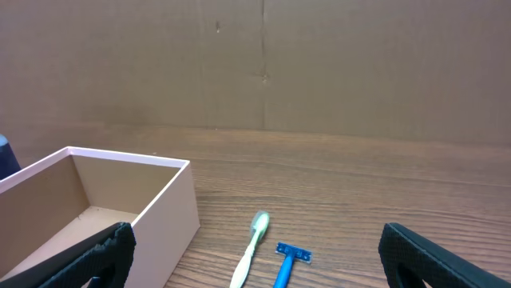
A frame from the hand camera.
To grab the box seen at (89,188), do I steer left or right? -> left
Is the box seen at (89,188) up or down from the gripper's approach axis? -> down
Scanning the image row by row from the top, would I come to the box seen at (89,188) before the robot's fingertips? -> yes
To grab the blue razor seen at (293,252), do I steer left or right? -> right
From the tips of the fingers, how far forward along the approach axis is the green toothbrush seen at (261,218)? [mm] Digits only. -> 194
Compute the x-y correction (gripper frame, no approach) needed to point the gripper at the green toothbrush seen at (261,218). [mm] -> 10 right, then 158 down
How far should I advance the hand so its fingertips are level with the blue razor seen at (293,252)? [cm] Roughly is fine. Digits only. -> 15
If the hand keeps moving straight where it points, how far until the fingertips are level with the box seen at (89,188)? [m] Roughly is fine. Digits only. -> 0.25
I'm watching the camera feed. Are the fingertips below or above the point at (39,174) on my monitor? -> below
